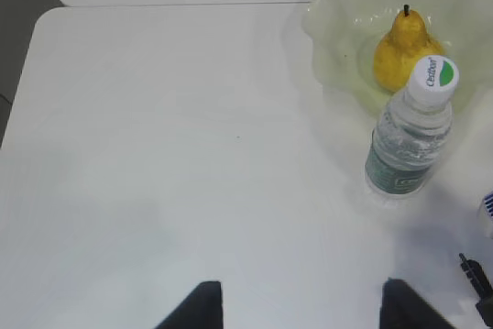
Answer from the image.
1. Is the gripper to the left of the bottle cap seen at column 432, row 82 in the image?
Yes
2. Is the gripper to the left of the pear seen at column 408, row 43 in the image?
Yes
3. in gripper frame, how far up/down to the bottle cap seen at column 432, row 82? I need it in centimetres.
3.3 cm up
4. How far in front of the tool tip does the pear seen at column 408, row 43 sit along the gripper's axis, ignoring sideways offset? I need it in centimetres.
37.2 cm
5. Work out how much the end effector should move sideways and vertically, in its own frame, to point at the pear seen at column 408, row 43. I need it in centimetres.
10.8 cm right, then 5.1 cm up
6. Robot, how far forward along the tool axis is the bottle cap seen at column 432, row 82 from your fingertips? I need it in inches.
8.3 in
